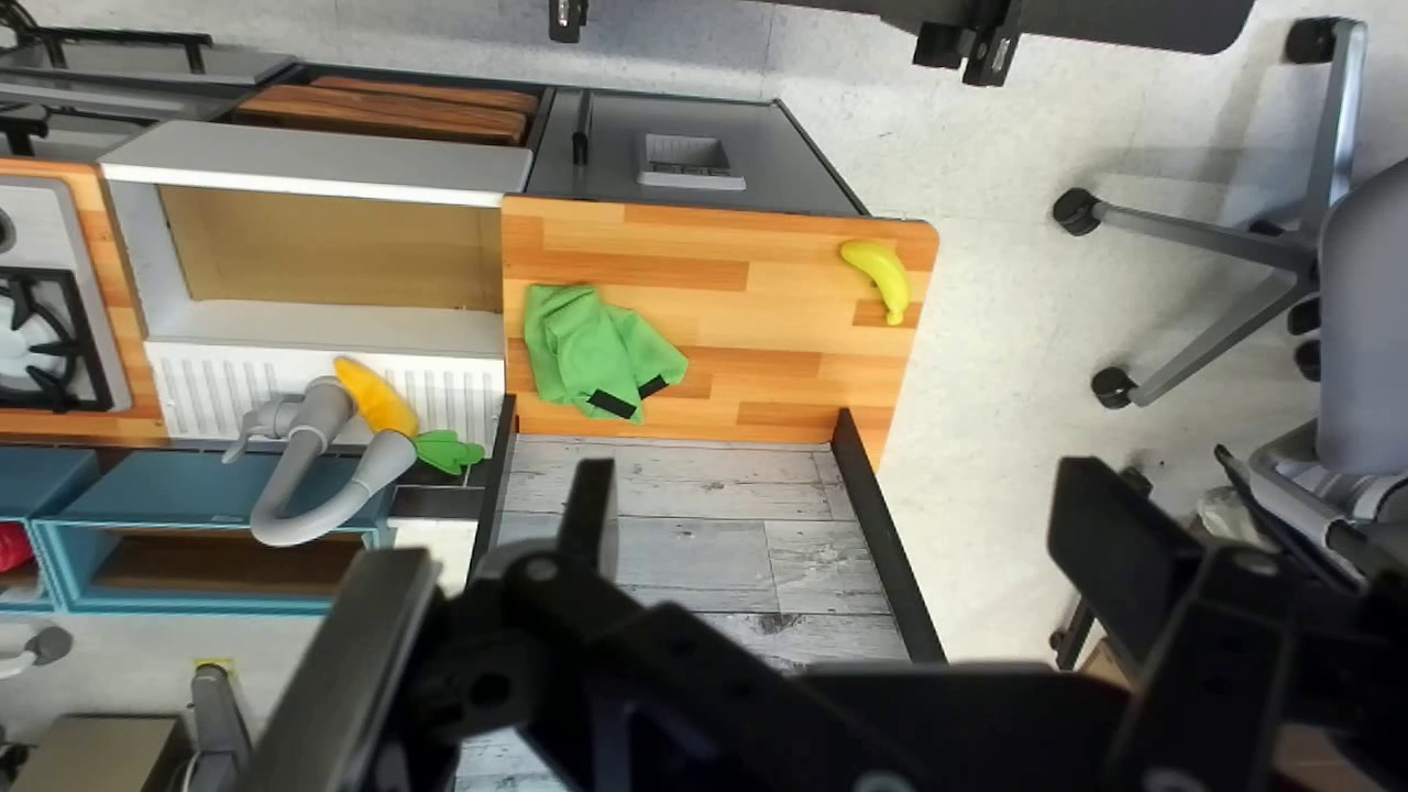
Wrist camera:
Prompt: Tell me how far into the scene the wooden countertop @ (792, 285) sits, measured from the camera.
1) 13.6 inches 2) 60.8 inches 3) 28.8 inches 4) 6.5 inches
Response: 3

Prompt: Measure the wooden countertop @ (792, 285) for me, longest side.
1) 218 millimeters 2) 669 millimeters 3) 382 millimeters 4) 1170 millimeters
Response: 3

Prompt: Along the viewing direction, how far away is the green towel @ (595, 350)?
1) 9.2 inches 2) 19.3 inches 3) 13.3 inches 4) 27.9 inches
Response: 4

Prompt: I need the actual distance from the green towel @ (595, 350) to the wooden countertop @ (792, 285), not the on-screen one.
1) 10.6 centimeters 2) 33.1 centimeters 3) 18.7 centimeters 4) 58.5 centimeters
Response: 3

